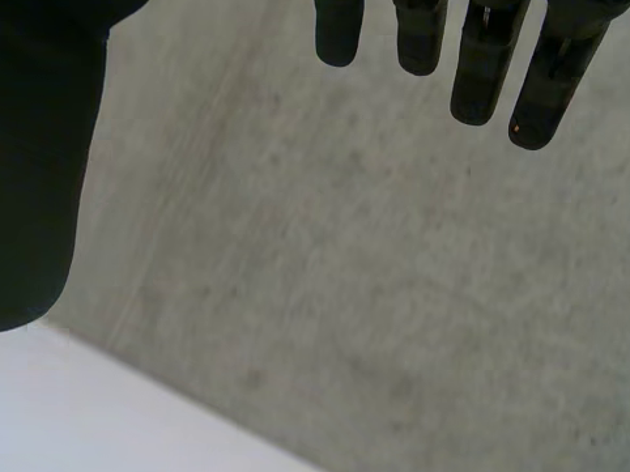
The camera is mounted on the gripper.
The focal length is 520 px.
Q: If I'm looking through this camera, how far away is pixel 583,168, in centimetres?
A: Roughly 63.8 cm.
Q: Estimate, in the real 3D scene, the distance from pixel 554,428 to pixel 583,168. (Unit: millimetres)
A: Roughly 335 mm.
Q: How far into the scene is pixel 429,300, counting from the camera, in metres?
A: Roughly 0.670 m.
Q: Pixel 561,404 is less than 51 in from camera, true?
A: Yes.
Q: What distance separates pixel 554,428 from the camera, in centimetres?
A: Roughly 65.5 cm.
